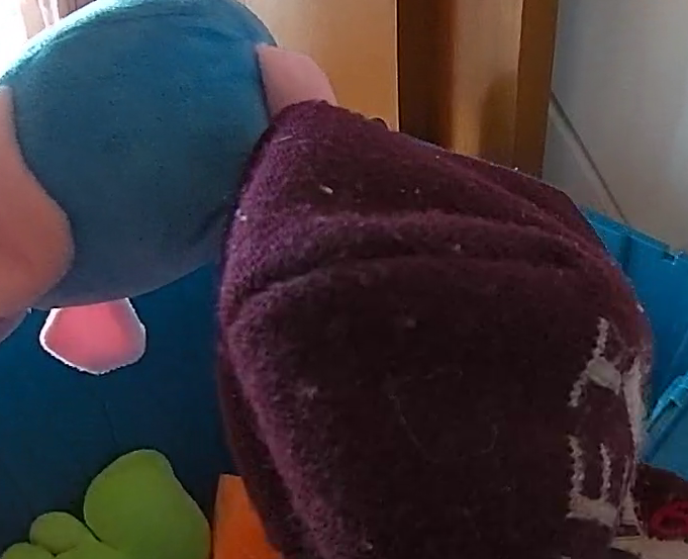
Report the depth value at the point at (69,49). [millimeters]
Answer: 132
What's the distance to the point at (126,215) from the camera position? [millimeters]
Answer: 140
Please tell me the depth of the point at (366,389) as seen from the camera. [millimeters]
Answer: 81
